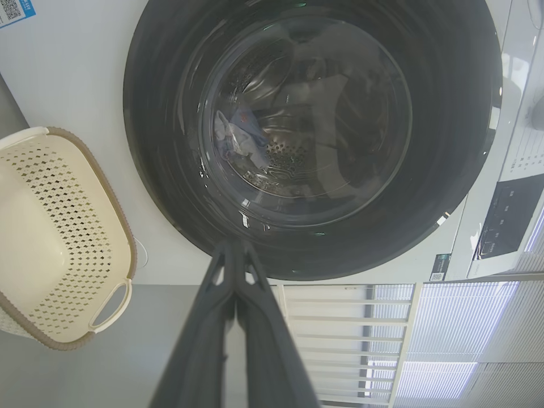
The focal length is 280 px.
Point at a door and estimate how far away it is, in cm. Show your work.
Location: (164, 141)
Edges: (128, 140), (485, 140)
Size in the image = 485 - 128 = 357 px
Physical size ≈ 45.4 cm
Distance = focal length · physical size / size in the image = 280 · 45.4 / 357 = 35.6 cm
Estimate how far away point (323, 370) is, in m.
1.899
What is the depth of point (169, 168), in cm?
40.6
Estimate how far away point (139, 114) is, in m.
0.371
